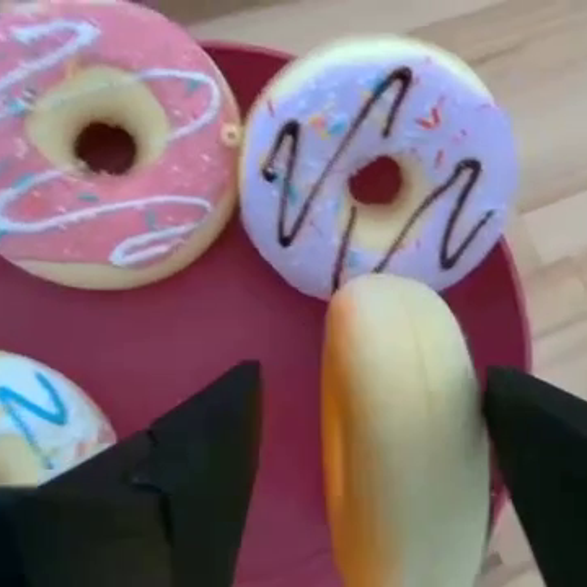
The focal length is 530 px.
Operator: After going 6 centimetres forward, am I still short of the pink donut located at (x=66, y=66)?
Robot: No
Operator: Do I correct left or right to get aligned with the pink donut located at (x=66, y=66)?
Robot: I'd say left.
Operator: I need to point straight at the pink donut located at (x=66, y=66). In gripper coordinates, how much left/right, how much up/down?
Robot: Shift 7.7 centimetres to the left and 6.5 centimetres up.
